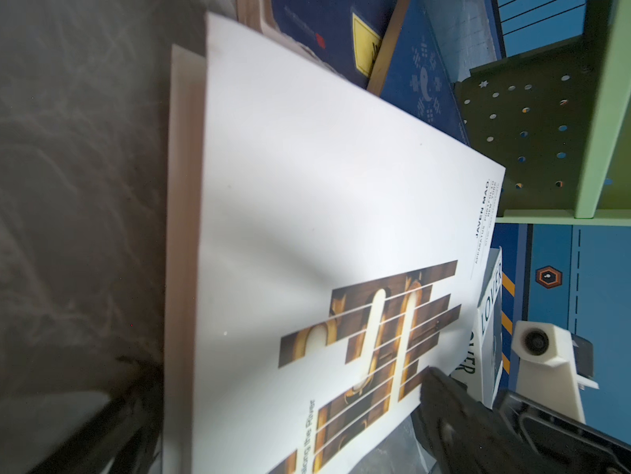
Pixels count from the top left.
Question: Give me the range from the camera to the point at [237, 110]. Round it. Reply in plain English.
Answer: The camera is separated from the point at [237, 110] by 3 inches.

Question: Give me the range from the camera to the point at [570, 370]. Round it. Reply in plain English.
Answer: The camera is separated from the point at [570, 370] by 9 inches.

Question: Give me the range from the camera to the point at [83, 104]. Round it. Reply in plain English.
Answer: The camera is separated from the point at [83, 104] by 3 inches.

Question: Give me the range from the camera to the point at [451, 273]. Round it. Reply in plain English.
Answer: The camera is separated from the point at [451, 273] by 8 inches.

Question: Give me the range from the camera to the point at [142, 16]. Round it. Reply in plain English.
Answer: The camera is separated from the point at [142, 16] by 3 inches.

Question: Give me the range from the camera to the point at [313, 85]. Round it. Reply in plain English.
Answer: The camera is separated from the point at [313, 85] by 3 inches.

